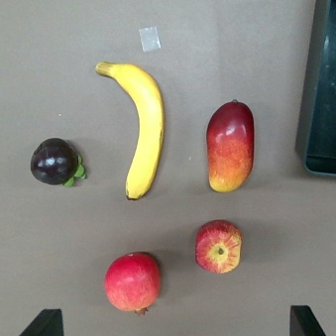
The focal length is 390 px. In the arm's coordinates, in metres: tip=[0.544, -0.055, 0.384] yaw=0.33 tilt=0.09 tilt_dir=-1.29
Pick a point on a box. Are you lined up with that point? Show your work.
Box: at (315, 77)
Where the gripper would land: (197, 164)
Gap right in the picture: about 0.146 m
Gap up in the picture: about 0.115 m
Picture right, in the arm's axes = (cos(yaw), sin(yaw)) = (cos(0.33), sin(0.33)) = (0.946, 0.324)
Picture up, in the arm's axes = (-sin(yaw), cos(yaw)) = (-0.324, 0.946)
Move = gap right * picture right + gap up * picture up = 0.146 * (0.946, 0.324) + 0.115 * (-0.324, 0.946) = (0.101, 0.156) m
Goal = tip + move = (0.544, -0.055) + (0.101, 0.156) = (0.645, 0.101) m
Length of the move = sqrt(0.101^2 + 0.156^2) = 0.186 m
Lined up (within 0.02 m)? 0.186 >= 0.02, so no
